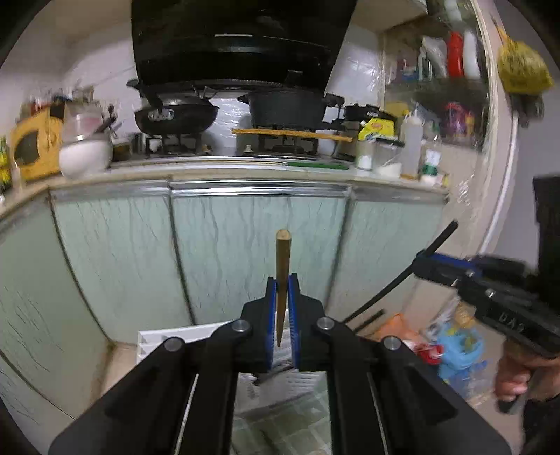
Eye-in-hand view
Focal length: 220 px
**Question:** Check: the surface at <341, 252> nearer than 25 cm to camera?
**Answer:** no

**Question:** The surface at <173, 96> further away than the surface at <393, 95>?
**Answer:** no

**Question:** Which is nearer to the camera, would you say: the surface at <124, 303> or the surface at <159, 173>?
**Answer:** surface at <159, 173>

